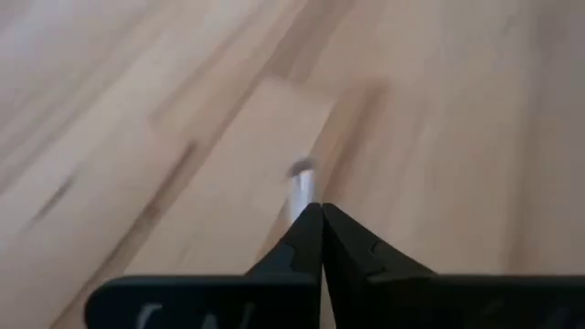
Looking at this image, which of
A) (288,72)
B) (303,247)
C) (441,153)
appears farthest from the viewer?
(288,72)

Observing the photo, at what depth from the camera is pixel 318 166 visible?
137 millimetres

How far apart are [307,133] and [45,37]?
16.3 cm

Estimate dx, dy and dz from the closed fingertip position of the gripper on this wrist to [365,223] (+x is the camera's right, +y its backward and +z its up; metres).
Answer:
(0.020, -0.016, -0.005)

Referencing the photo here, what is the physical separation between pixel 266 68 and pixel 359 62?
0.052m

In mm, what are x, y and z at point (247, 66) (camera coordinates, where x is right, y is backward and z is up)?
(-26, -163, 56)

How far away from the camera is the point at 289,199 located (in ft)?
0.424

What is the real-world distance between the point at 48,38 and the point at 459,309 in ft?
0.750

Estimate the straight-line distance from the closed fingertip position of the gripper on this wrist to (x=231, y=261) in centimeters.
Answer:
4.0

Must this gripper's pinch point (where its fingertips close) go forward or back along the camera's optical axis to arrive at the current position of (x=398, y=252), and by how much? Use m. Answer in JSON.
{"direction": "back", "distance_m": 0.041}

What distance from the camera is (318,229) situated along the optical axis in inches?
3.22

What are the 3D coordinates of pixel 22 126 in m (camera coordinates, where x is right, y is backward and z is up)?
(-0.132, -0.142, 0.020)

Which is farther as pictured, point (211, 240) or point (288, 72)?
point (288, 72)

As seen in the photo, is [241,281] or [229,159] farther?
[229,159]

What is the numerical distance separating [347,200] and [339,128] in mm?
38

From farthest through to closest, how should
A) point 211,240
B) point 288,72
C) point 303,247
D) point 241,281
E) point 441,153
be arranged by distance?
point 288,72
point 441,153
point 211,240
point 303,247
point 241,281

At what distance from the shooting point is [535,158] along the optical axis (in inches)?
5.56

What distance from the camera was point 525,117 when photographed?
152mm

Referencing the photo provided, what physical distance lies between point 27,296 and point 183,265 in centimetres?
5.7

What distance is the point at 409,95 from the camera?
156mm

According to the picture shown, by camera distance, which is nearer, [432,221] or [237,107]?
[432,221]

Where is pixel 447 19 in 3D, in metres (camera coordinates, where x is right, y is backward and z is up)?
(0.096, -0.184, 0.093)

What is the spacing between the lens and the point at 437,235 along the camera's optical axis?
124mm

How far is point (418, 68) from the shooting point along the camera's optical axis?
6.49 inches

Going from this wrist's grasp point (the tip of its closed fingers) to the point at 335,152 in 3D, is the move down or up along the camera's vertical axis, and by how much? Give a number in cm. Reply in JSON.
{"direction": "up", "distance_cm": 2.6}

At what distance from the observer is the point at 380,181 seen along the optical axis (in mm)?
134

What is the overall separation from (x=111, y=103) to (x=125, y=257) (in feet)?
0.263
